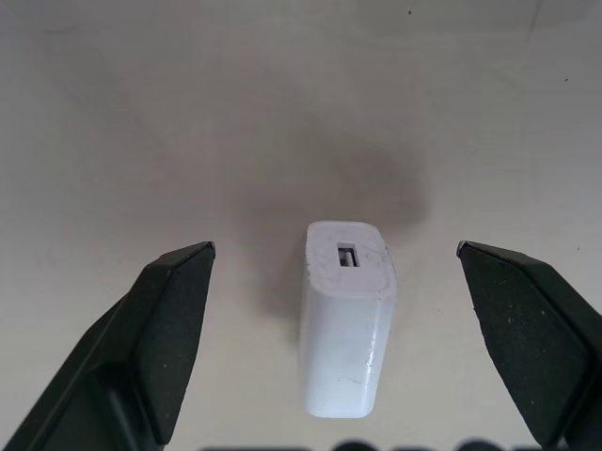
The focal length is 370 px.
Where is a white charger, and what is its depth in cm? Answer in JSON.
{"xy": [345, 320], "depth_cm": 8.8}
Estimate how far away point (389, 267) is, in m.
0.091
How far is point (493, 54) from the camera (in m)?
0.089
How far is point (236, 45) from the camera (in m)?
0.086
